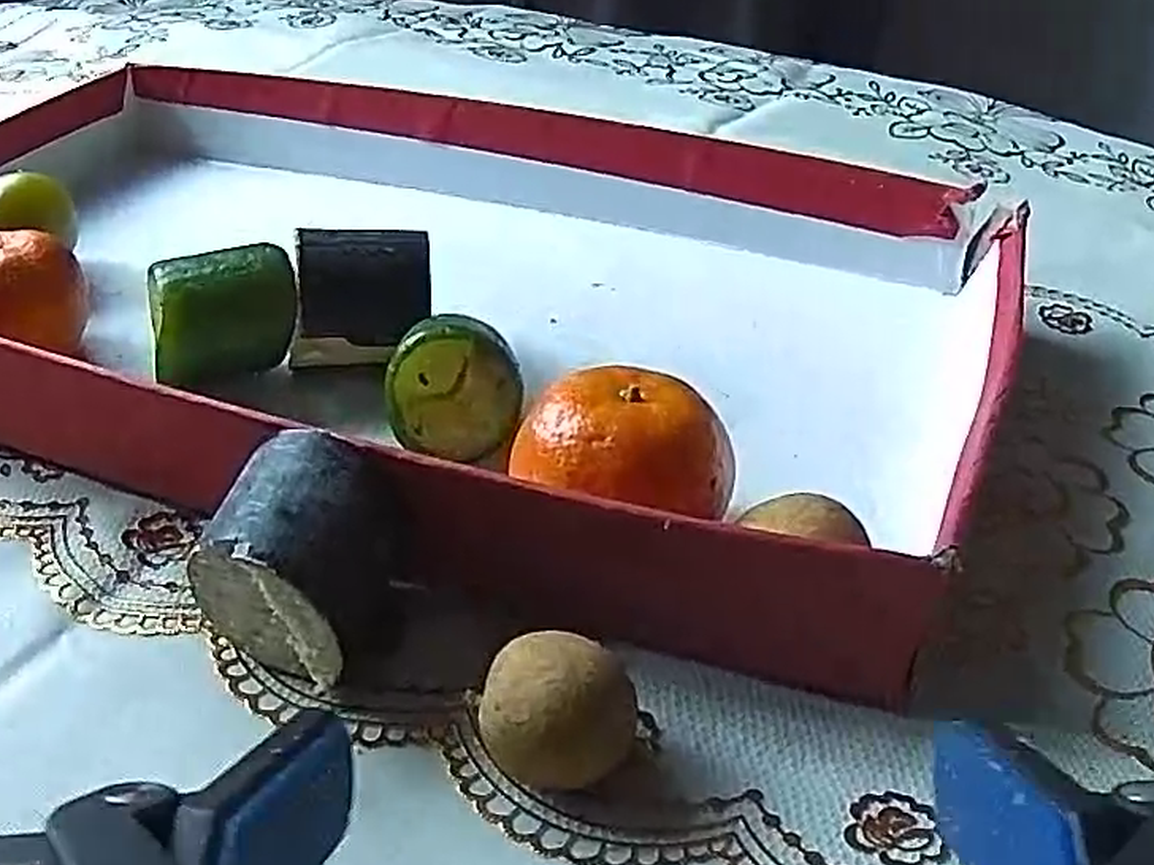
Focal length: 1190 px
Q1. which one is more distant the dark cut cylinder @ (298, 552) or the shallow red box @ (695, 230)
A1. shallow red box

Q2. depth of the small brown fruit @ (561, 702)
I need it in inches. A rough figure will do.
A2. 7

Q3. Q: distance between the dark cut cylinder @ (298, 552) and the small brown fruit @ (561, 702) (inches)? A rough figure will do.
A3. 2

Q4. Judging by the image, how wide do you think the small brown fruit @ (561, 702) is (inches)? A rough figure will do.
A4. 1

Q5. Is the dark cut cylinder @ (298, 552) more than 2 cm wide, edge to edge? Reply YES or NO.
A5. YES

